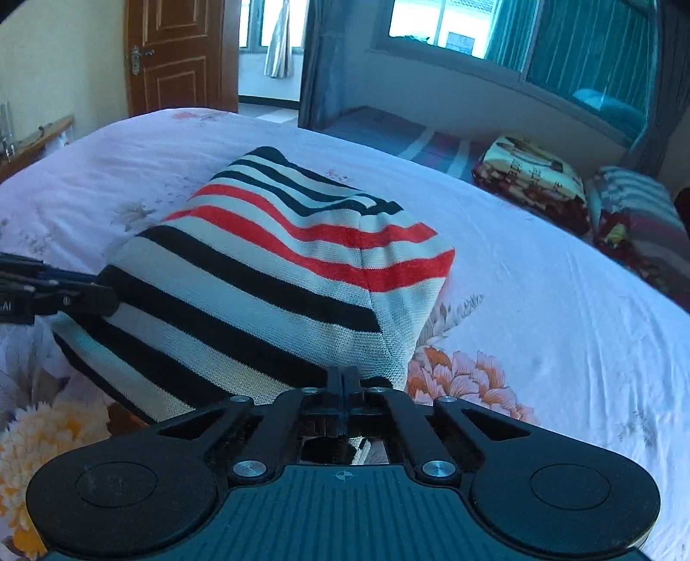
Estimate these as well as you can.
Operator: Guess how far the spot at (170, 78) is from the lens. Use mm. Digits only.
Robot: 1452
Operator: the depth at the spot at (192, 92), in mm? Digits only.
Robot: 1659
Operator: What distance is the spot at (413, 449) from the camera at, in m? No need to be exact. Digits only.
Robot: 0.06
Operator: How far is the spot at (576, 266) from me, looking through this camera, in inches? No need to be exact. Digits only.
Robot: 12
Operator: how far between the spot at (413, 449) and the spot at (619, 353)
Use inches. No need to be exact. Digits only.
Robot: 12
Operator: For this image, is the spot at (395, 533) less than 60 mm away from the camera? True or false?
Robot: true
